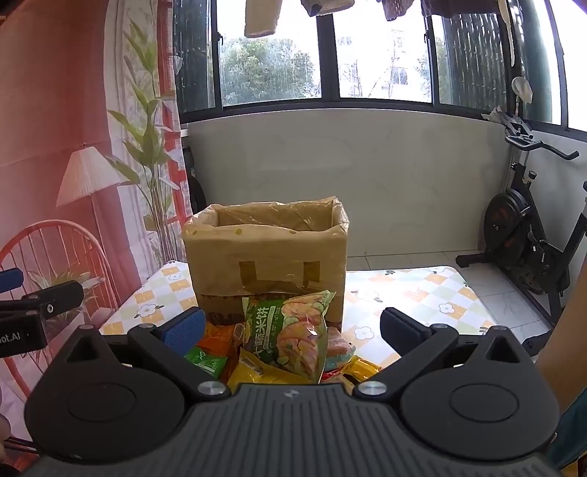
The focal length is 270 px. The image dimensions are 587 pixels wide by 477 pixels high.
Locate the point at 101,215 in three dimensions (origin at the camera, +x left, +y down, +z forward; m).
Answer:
(0.508, -0.070, 0.599)

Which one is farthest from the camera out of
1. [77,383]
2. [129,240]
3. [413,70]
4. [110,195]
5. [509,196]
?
[413,70]

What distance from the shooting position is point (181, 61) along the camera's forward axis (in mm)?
1477

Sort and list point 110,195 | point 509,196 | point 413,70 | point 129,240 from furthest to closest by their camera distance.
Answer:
point 413,70 → point 509,196 → point 129,240 → point 110,195

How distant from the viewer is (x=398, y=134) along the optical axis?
1.519 metres

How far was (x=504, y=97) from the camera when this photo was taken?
144.8 cm

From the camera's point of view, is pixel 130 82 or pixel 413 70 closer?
pixel 130 82

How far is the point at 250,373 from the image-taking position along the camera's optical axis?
36.2cm

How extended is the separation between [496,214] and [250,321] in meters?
1.760

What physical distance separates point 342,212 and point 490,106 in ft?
6.563

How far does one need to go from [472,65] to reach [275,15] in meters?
1.523

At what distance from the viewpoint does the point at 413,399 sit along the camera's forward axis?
1.94 inches

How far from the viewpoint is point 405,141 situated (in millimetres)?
1531

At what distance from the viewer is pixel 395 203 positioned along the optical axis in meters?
1.700

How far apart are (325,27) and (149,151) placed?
1.437m

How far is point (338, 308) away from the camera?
0.496 meters

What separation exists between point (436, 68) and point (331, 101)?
82.3cm

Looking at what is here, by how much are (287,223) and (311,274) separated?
0.659ft

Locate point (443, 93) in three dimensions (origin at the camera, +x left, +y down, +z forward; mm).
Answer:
(-1069, -1048, 1501)

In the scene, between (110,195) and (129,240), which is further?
(129,240)

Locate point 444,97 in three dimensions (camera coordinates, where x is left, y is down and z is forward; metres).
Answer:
(-1.081, -1.015, 1.512)

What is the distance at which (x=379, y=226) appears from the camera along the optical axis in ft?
5.810

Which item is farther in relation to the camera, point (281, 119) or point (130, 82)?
point (281, 119)
